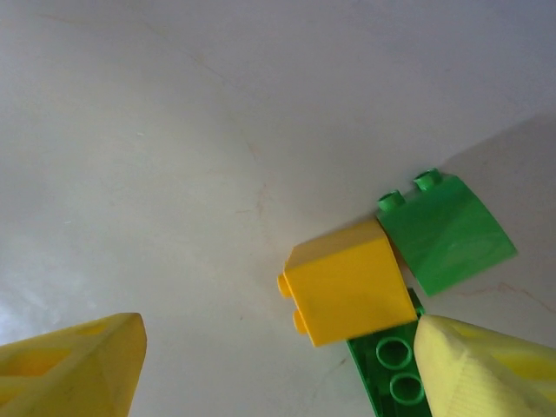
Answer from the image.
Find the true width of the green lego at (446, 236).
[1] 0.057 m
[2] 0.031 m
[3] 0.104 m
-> [2]
